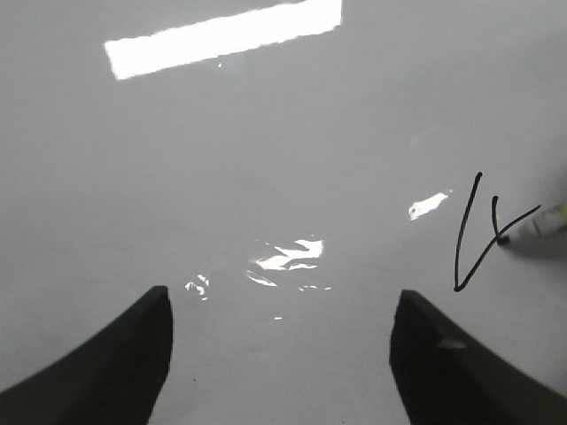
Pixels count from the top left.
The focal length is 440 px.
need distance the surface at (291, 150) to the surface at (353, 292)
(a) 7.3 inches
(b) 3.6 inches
b
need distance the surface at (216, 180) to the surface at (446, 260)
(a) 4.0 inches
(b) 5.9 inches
b
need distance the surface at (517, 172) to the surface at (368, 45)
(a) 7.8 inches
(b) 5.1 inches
b
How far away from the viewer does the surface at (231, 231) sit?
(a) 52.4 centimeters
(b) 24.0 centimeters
b
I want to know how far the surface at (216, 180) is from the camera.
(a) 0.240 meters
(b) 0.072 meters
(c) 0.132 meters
a
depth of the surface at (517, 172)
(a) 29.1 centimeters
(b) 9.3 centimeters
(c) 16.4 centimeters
a
